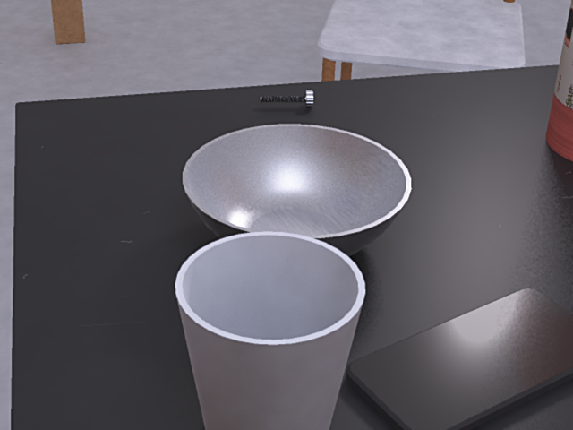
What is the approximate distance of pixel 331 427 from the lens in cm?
49.4

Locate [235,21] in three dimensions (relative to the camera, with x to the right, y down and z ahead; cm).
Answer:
(-18.2, -68.1, 342.2)

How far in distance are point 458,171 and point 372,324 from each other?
20.1 cm

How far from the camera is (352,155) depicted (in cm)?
66.7

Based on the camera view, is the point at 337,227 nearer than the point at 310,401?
No

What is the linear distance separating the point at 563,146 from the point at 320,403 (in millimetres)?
386

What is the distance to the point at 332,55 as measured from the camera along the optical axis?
6.742 ft

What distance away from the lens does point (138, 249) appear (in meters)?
0.624

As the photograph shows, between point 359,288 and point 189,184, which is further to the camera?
point 189,184

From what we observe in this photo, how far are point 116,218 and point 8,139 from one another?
6.858 feet

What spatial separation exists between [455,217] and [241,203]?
0.148 meters

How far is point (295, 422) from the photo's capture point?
0.441 meters

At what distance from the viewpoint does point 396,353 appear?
0.532 m

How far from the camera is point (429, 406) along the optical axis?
19.57 inches

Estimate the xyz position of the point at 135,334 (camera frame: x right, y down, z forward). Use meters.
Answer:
(-0.086, 0.068, 0.552)

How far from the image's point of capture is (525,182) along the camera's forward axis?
712 mm

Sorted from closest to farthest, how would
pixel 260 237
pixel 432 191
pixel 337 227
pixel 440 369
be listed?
pixel 260 237 < pixel 440 369 < pixel 337 227 < pixel 432 191

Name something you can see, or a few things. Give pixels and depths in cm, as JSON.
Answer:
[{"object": "bowl", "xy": [297, 184], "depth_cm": 67.5}, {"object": "cup", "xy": [269, 306], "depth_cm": 49.0}]
